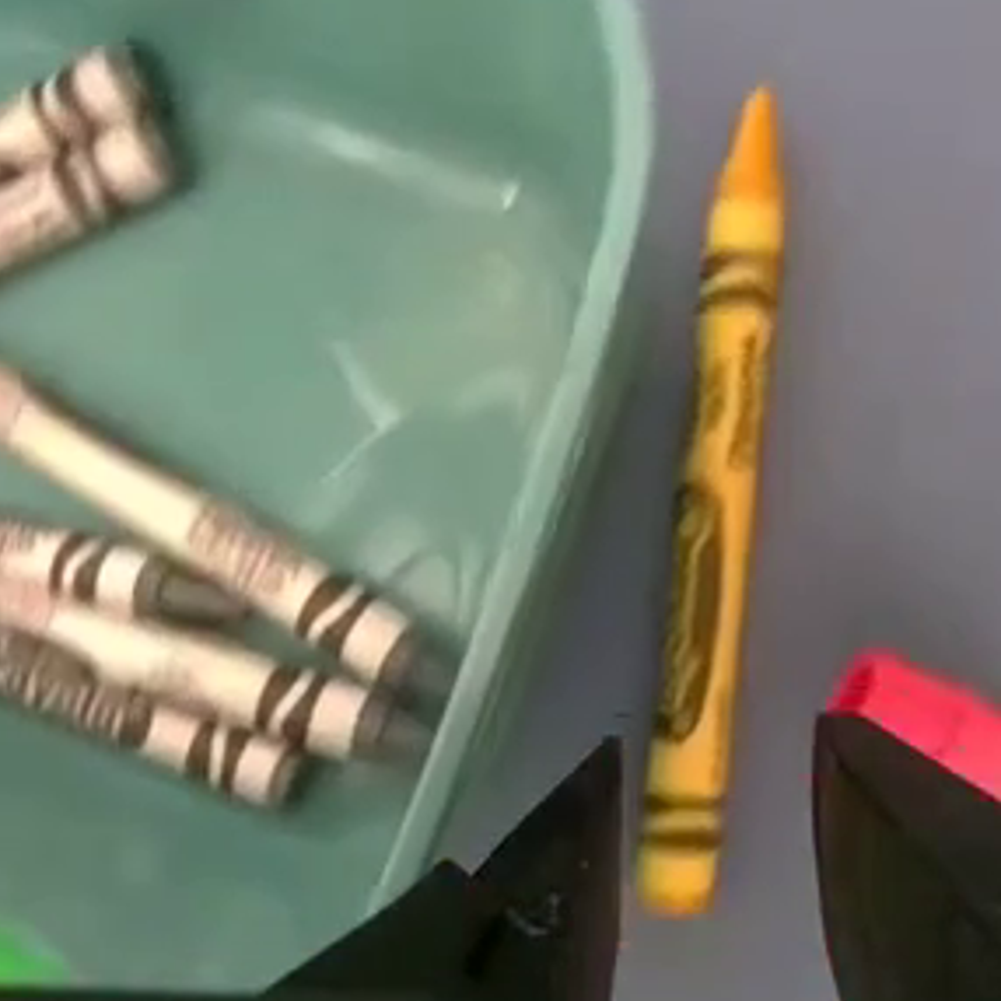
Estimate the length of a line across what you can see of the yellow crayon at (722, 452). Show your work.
Actual span ~ 9.3 cm
Endpoints: (672, 910), (762, 89)
Apparent span = sqrt((762 - 672)**2 + (910 - 89)**2) = 826 px
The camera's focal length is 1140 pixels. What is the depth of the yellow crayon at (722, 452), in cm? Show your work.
Distance = focal length * actual span / apparent span = 1140 * 9.3 / 826 = 12.8 cm
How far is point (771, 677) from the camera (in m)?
0.131
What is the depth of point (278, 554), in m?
0.134
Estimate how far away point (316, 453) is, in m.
0.138
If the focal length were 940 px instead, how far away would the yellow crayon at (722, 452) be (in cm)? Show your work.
Distance = focal length * actual span / apparent span = 940 * 9.3 / 826 = 10.6 cm
